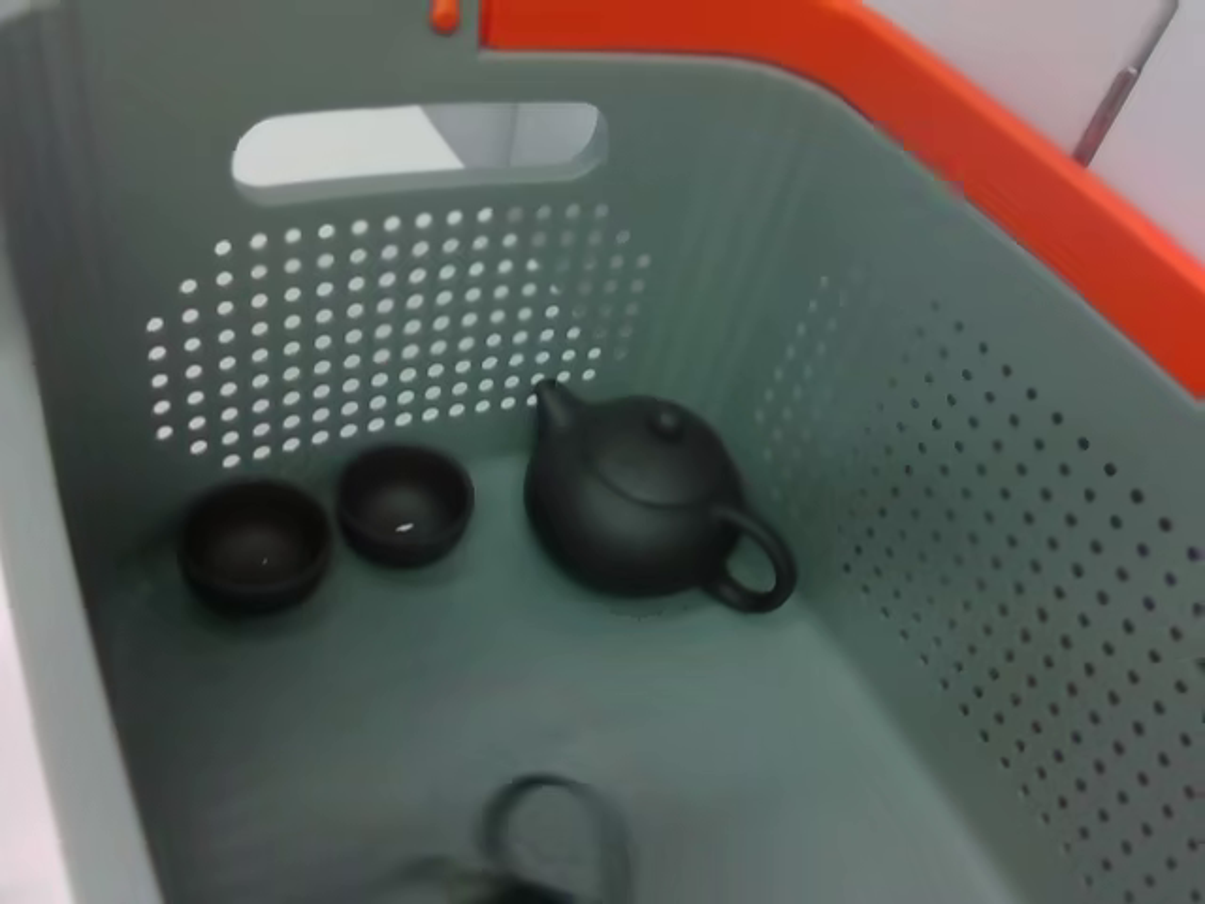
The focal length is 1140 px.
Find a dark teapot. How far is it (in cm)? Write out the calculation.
Location: (633, 484)
Edges: (650, 594), (676, 406)
Size in the image = √((676 − 650)² + (594 − 406)²) = 190 px
Actual size ≈ 6.7 cm
Distance from the camera = focal length × actual size / size in the image = 1140 × 6.7 / 190 = 40.2 cm
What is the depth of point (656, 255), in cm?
39.4
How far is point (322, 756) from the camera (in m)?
0.34
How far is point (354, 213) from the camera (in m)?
0.33
